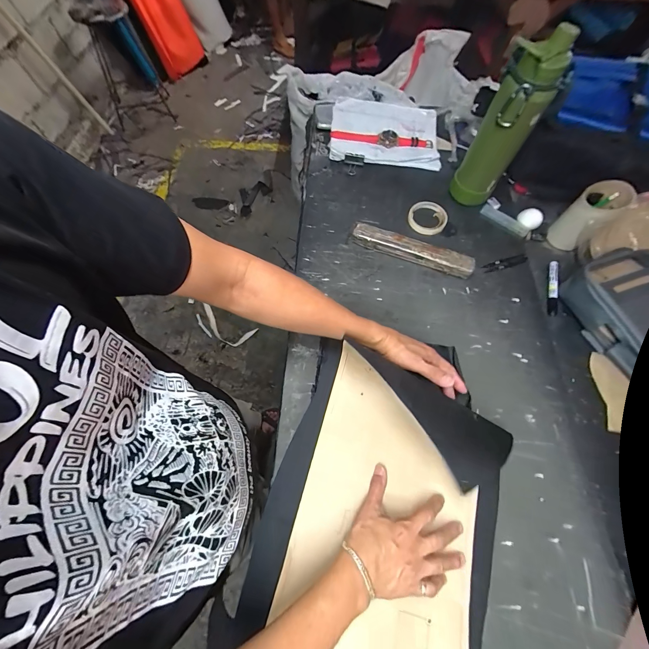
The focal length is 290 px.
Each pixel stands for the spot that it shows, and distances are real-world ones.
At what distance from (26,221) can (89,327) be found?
2.79 inches

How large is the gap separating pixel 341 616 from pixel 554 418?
1.509 feet

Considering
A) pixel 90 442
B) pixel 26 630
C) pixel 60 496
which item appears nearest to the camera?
pixel 26 630

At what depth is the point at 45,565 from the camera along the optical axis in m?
0.144

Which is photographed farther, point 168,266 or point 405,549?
point 405,549

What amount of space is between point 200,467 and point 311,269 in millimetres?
426

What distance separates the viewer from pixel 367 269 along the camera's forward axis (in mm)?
618

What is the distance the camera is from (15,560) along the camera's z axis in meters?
0.138

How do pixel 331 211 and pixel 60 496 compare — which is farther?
pixel 331 211

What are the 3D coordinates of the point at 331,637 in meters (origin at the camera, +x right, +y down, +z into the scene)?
(0.008, 0.333, 0.310)

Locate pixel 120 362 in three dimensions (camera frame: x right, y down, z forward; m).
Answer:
(-0.164, 0.031, 0.234)

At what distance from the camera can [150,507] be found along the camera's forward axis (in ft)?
0.706

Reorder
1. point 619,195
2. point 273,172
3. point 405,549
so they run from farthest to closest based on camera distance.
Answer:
point 273,172
point 619,195
point 405,549

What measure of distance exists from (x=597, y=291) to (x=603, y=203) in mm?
209

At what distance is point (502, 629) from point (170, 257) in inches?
24.78

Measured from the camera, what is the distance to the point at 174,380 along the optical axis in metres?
0.317

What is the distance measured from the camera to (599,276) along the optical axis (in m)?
0.579

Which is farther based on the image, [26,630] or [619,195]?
[619,195]

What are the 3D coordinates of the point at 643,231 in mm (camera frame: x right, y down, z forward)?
(806, -235, 734)

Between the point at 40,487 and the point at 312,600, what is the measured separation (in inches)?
11.98

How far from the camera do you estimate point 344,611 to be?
0.328m

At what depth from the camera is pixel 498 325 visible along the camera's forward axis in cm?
58.0

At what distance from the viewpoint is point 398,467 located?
1.531ft
